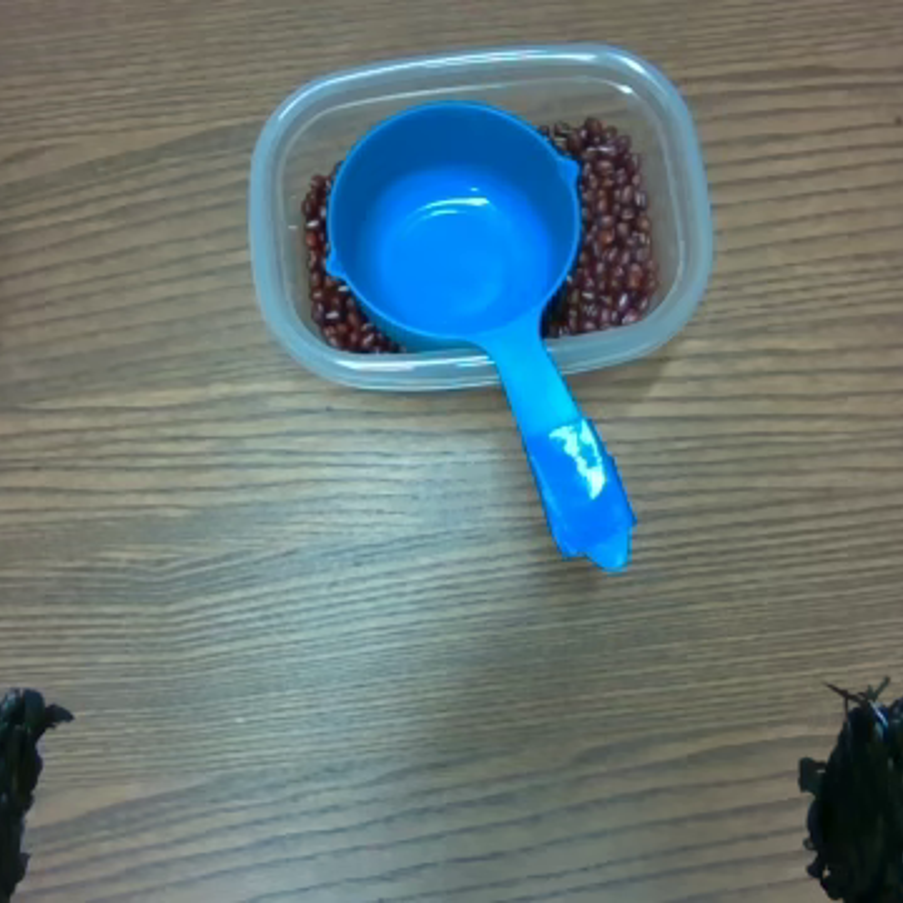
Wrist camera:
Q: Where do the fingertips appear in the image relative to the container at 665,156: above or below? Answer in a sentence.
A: The fingertips appear below the container at 665,156 in the image.
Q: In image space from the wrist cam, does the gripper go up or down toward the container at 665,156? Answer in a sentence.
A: In this camera frame, the fingers aim at the container at 665,156 once they move up.
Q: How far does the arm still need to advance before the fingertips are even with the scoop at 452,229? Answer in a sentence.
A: The approach depth from the fingertips to the scoop at 452,229 is about 262 millimetres.
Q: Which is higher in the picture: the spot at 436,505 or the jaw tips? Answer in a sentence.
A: In the picture, the spot at 436,505 appears higher than the jaw tips.
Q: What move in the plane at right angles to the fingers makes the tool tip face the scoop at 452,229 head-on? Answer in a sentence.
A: For a straight-on approach to the scoop at 452,229, shift the end effector 4 millimetres right and 15 millimetres up.
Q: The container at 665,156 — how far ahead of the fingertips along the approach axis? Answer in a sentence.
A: The gripper's remaining advance to be level with the container at 665,156 is 242 millimetres.
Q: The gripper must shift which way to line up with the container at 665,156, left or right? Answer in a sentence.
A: The container at 665,156 is positioned to the gripper's right.
